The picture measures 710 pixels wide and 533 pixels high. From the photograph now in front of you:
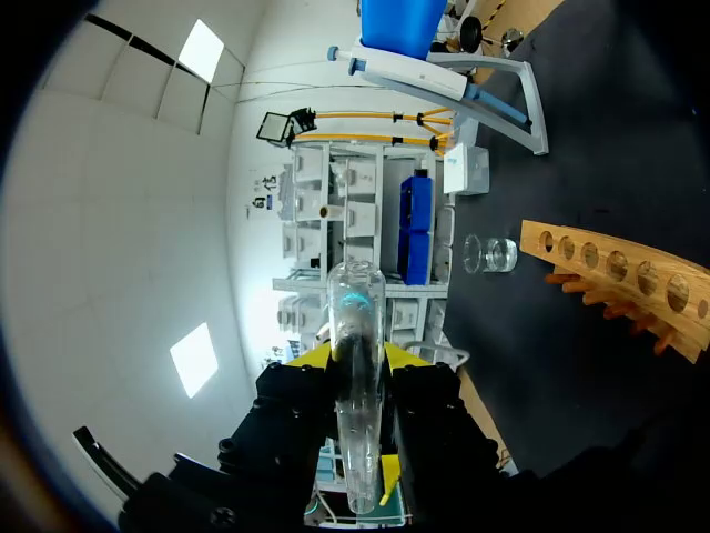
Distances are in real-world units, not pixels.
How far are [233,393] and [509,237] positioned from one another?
325.2 cm

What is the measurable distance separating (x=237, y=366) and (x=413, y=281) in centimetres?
246.9

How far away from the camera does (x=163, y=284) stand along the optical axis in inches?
55.23

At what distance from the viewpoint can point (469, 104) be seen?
22.4cm

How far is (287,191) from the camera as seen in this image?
7.453 ft

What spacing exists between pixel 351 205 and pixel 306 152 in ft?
1.90

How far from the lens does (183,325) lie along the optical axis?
1.63 metres

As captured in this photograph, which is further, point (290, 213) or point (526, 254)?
point (290, 213)

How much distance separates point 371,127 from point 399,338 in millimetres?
2047

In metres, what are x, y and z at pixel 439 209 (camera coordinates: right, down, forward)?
(0.743, -0.472, 2.057)

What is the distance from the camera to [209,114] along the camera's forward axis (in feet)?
5.46

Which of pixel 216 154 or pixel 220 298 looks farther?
pixel 220 298

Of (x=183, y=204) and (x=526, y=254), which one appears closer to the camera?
(x=526, y=254)

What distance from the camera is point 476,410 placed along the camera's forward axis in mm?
1532

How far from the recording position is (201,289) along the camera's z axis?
76.39 inches

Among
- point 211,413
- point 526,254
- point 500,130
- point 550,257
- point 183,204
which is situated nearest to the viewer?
point 550,257

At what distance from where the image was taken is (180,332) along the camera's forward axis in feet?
5.16

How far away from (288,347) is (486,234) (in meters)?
2.70

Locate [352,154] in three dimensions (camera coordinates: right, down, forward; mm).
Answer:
(-70, -972, 2018)

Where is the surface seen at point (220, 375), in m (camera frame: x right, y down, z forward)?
(-1.616, 1.339, 2.121)

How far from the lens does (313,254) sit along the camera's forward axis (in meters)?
1.96

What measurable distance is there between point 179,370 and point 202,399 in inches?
21.83

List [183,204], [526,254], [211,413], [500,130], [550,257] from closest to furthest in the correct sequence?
[550,257], [500,130], [526,254], [183,204], [211,413]
